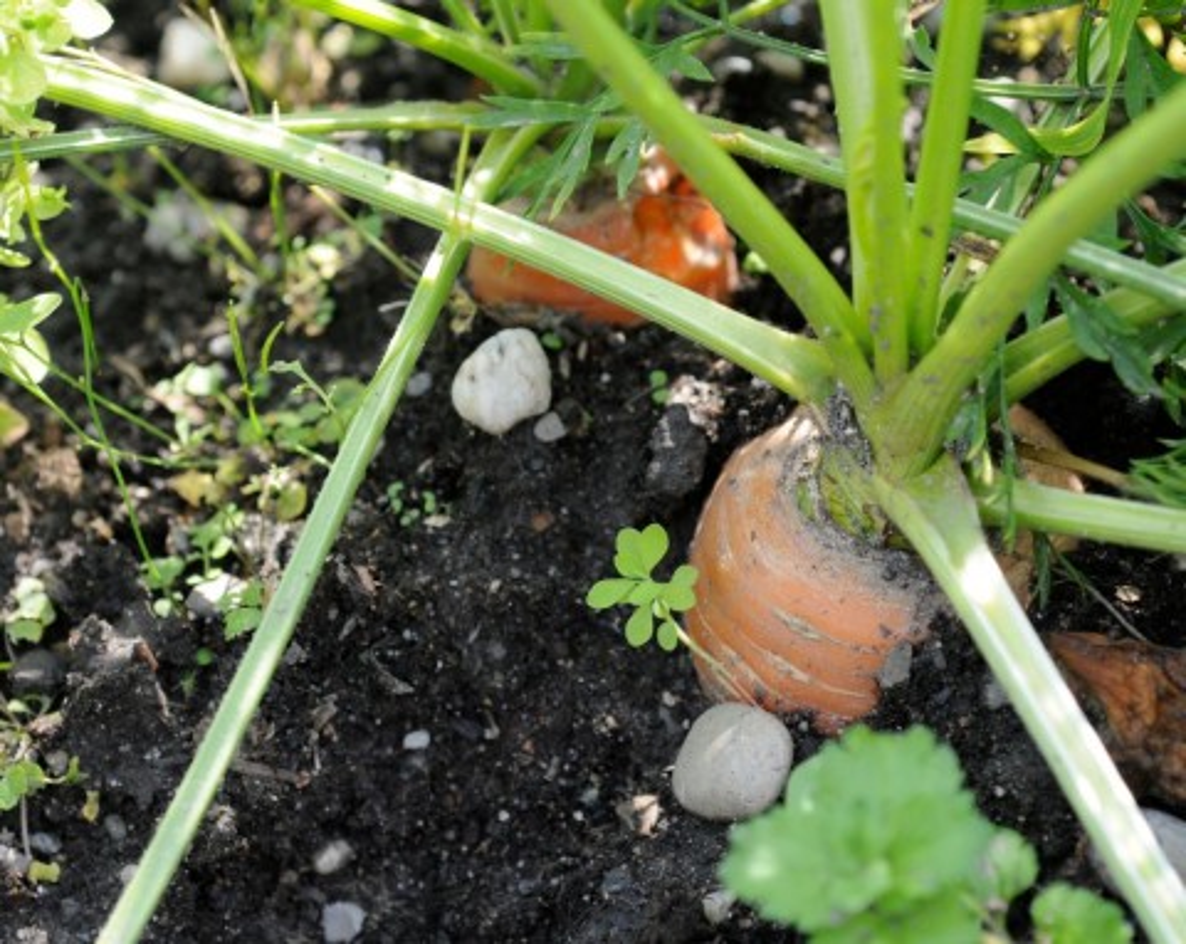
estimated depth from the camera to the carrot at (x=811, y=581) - 32.3 cm
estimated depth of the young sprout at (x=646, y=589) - 32.3 cm
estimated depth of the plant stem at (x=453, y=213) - 31.4 cm
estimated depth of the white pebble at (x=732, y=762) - 32.2 cm
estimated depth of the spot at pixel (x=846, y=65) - 28.6 cm
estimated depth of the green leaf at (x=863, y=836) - 25.0 cm
